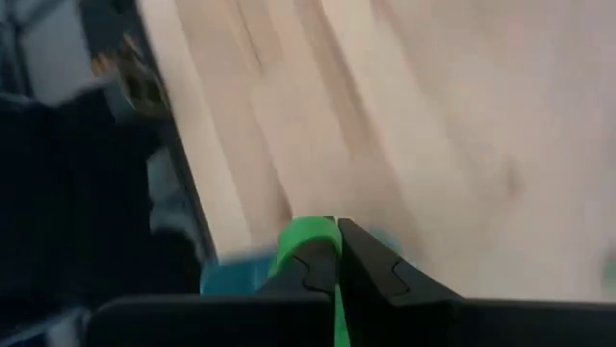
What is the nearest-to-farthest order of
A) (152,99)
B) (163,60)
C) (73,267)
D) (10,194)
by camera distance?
1. (152,99)
2. (163,60)
3. (10,194)
4. (73,267)

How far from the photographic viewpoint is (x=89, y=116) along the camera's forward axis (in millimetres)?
681

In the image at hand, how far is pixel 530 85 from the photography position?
0.686 feet

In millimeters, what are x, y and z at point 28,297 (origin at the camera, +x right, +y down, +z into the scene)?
(-581, 252, 640)

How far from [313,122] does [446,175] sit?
0.375 feet

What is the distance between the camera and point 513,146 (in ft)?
0.70

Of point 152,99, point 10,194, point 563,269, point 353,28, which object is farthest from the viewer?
point 10,194

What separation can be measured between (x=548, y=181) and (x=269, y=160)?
21.0 centimetres

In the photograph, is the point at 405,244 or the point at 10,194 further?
the point at 10,194

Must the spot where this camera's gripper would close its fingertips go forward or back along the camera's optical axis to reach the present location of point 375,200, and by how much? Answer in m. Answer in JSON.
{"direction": "forward", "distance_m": 0.137}

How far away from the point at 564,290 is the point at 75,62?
7.038ft

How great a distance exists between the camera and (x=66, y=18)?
1693 mm

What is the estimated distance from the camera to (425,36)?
0.23m

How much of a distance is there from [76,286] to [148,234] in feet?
0.55

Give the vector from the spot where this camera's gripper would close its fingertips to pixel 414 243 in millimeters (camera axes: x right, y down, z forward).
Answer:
(69, 33, 126)

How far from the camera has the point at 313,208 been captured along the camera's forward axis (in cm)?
26.6

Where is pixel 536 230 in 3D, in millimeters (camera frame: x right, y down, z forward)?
(152, 37, 206)

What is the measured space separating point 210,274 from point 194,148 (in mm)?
137

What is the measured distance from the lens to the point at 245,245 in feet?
0.95

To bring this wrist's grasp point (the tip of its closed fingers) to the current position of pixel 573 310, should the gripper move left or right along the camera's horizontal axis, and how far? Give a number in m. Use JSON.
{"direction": "right", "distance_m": 0.019}

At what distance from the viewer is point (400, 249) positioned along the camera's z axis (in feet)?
0.78

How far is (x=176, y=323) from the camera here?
0.04m

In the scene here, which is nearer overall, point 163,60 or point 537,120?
point 537,120

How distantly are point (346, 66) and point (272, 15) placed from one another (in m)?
0.09

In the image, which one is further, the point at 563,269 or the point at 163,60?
the point at 163,60

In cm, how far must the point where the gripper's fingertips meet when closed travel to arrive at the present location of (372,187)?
14.5

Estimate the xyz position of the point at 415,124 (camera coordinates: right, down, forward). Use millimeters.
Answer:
(81, -38, 237)
